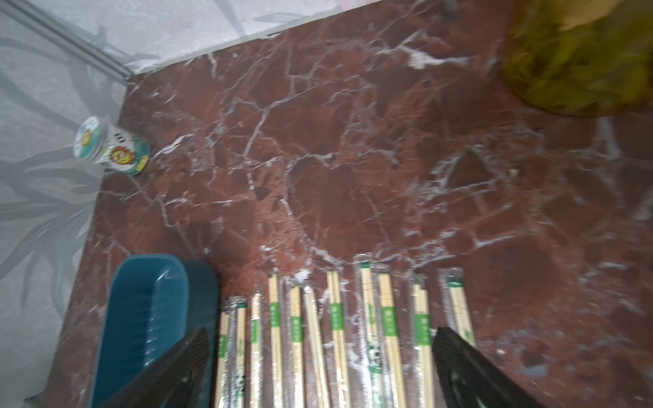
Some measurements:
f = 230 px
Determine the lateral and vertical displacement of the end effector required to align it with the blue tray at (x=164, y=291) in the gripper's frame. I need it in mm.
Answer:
262 mm left, 203 mm down
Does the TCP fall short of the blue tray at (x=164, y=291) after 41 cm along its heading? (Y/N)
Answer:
N
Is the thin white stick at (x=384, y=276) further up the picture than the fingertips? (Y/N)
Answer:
Y
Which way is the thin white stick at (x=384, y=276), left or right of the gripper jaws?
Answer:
right
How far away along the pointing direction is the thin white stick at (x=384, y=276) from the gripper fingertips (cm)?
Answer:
about 13.2 cm
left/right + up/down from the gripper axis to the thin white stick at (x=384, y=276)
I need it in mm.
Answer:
70 mm right, 92 mm down
